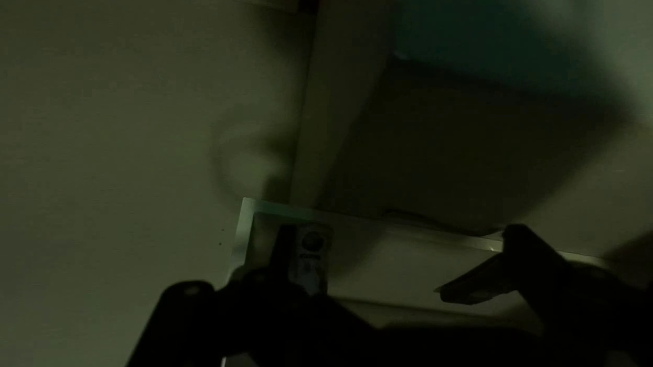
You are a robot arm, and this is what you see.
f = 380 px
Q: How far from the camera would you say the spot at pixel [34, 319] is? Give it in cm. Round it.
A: Approximately 69cm.
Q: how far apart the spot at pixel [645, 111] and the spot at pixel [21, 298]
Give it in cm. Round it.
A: My estimate is 90cm.
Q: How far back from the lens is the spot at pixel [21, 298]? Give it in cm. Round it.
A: 69cm or so.
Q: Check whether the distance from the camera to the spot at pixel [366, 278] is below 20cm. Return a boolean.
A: false
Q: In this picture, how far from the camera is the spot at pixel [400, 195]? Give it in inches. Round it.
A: Approximately 14in.
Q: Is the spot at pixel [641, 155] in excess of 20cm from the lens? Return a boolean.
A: true
